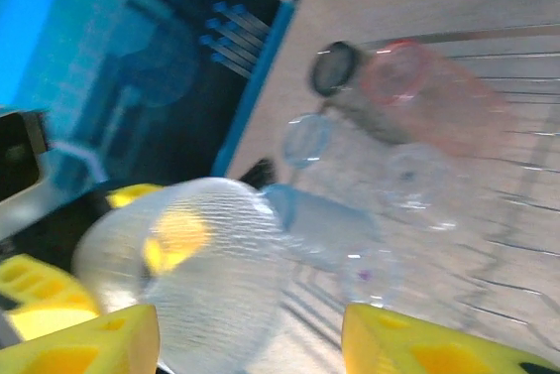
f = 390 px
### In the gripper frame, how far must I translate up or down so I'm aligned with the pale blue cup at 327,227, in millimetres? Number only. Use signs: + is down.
151

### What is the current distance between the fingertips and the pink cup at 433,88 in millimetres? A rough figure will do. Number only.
295

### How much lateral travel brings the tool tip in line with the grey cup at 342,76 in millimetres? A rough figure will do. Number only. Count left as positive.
-94

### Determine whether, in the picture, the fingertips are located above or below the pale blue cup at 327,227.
below

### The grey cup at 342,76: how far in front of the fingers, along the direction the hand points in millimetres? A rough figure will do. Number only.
319

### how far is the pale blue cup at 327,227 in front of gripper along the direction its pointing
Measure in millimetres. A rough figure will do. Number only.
272

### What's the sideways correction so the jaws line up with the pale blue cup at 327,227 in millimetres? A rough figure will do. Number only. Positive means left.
-84

